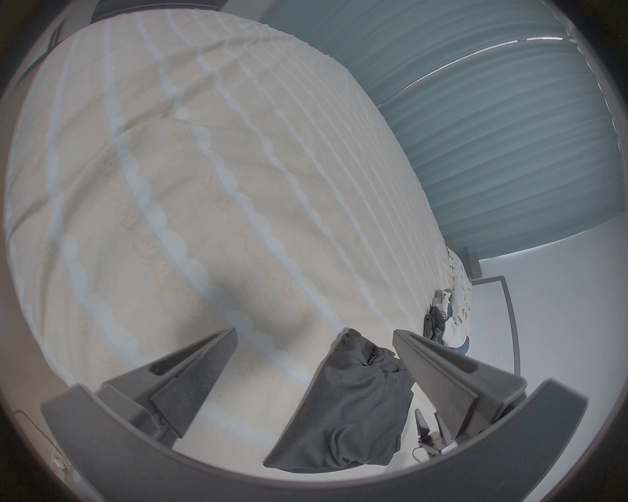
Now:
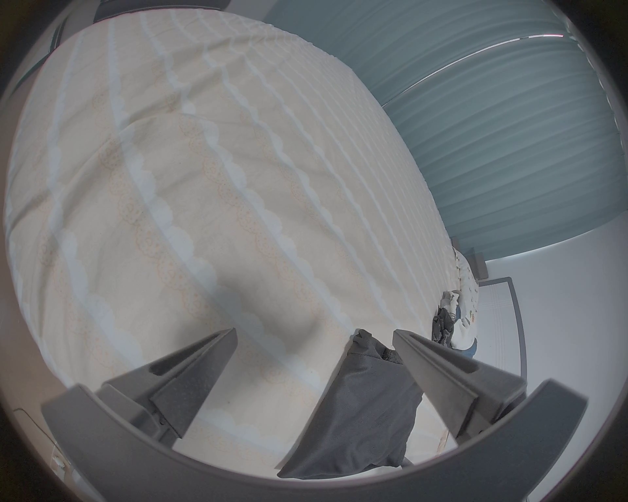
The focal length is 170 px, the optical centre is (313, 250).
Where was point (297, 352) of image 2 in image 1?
[285, 348]
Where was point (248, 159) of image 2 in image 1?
[238, 164]
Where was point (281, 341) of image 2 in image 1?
[270, 338]
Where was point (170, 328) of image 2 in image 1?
[165, 325]
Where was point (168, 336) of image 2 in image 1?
[163, 332]
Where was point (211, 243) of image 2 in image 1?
[203, 246]
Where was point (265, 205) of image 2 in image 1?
[255, 208]
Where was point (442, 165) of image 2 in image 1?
[436, 165]
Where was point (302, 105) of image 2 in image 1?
[294, 108]
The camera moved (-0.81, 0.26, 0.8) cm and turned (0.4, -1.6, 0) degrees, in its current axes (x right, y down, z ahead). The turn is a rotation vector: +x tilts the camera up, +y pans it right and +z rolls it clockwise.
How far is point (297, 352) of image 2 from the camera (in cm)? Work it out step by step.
Match in image 1: (285, 348)
Lens distortion: too large to triangulate
Depth by eye ≈ 14.8 cm
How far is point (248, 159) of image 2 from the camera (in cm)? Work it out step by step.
Match in image 1: (238, 164)
Lens distortion: too large to triangulate
Depth by eye ≈ 16.0 cm
